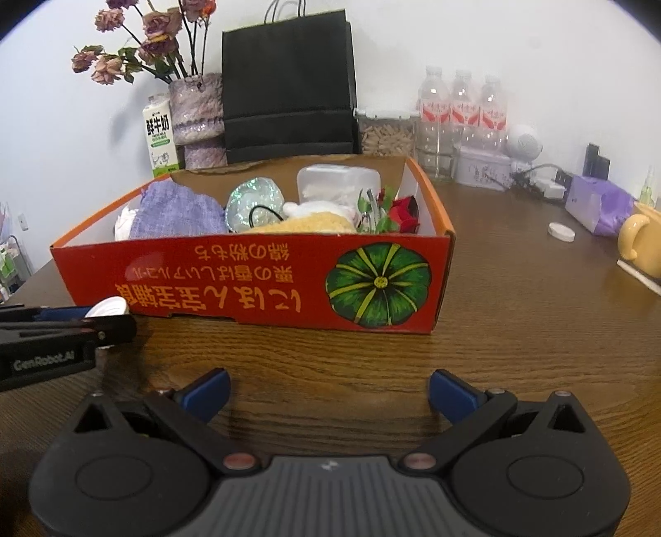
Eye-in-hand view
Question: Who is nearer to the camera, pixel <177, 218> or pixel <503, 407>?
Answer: pixel <503, 407>

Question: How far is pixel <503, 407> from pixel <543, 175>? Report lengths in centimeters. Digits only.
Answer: 68.3

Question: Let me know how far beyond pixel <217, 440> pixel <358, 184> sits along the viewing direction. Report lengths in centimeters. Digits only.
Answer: 22.3

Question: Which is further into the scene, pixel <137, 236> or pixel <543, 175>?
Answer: pixel <543, 175>

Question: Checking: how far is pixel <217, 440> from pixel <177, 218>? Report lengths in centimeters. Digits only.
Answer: 25.7

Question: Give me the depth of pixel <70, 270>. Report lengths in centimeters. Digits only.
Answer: 19.9

